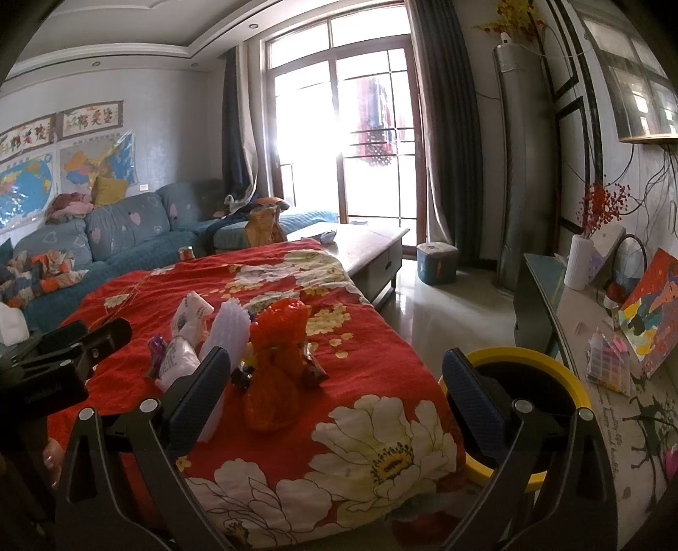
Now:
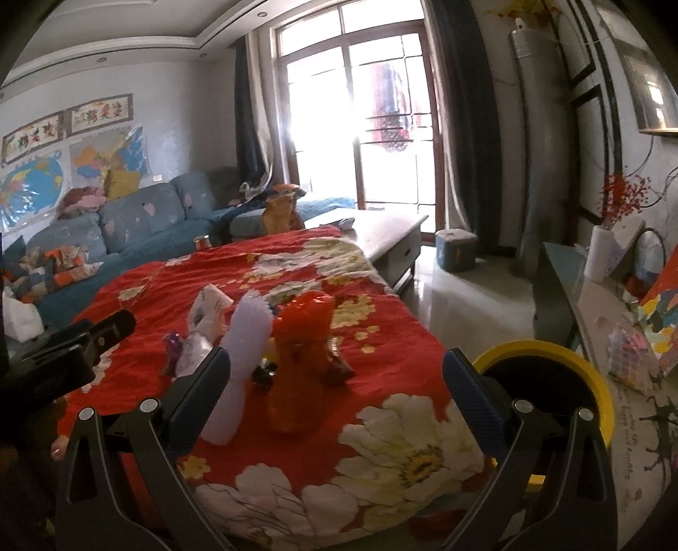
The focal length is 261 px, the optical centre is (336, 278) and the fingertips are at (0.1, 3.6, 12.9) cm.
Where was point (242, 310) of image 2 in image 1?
[222, 316]
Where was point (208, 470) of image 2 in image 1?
[189, 465]
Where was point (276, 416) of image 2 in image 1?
[253, 415]
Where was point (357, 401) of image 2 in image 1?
[330, 402]
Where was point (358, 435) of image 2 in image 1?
[331, 433]
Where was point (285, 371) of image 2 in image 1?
[262, 374]
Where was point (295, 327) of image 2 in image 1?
[271, 332]
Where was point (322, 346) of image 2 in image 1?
[297, 351]
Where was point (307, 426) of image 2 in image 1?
[282, 425]
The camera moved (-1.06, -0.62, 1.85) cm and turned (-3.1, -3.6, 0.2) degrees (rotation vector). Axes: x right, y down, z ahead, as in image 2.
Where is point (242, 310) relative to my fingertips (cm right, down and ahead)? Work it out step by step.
Same point in image 1: (222, 316)
Lens distortion: too large to triangulate
Estimated depth ~ 24.1 cm
Right of the camera ~ -9.2 cm
Down from the camera ~ 3.1 cm
Offset = (right, down, depth) - fingertips = (-9.2, 3.1, 24.1) - (0.1, 3.6, 12.9) = (-9.3, -0.5, 11.2) cm
Would the fingertips close on that exact spot? no
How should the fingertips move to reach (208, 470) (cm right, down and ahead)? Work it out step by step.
Same point in image 1: (189, 465)
Lens distortion: too large to triangulate
Estimated depth ~ 16.2 cm
Right of the camera ~ -11.3 cm
Down from the camera ~ 17.0 cm
Offset = (right, down, depth) - fingertips = (-11.3, 17.0, 16.2) - (0.1, 3.6, 12.9) = (-11.4, 13.4, 3.3) cm
Would the fingertips close on that exact spot? no
